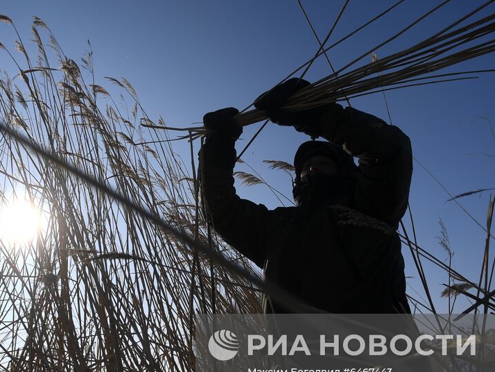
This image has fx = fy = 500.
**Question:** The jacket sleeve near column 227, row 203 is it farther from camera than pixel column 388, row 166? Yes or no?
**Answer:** Yes.

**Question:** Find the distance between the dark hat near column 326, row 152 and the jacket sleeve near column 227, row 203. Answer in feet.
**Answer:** 1.3 ft.

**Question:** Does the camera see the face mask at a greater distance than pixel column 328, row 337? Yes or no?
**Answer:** Yes.

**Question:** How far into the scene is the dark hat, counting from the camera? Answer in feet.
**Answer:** 5.7 ft.

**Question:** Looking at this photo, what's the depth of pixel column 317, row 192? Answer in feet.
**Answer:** 5.5 ft.

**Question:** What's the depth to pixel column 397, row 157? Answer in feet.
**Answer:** 4.8 ft.

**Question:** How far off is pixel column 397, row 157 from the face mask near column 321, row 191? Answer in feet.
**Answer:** 1.0 ft.

